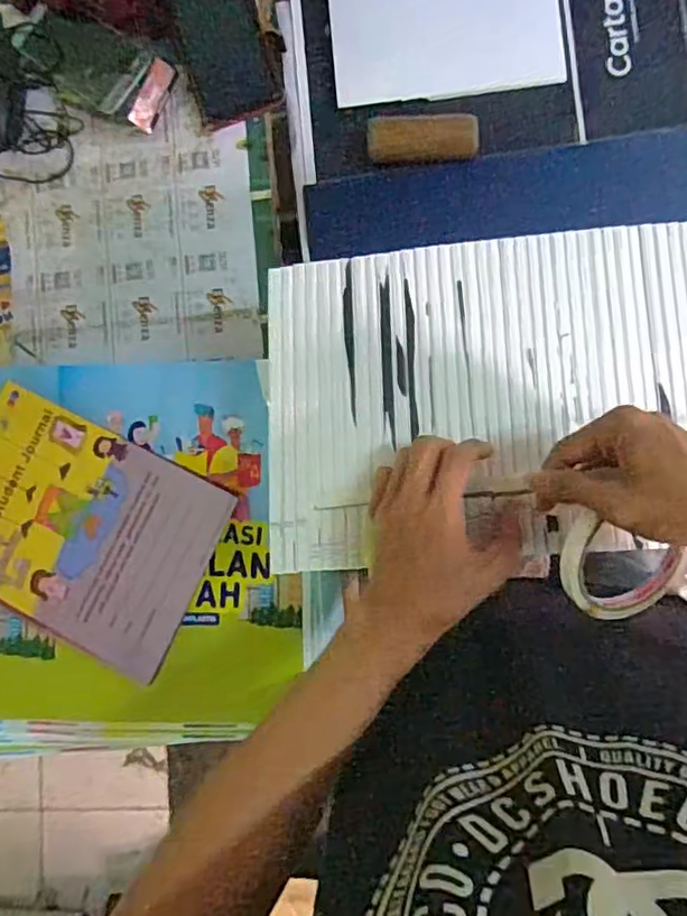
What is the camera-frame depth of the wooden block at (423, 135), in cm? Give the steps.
Opposite edges: (366, 141), (479, 136)
Real span parallel to the image plane ~ 11.0 cm
Span in pixels = sqrt((479 - 366)**2 + (141 - 136)**2) = 113 px
Focal length ~ 630 px
Depth = focal length * real span / span in pixels = 630 * 11.0 / 113 = 61.3 cm
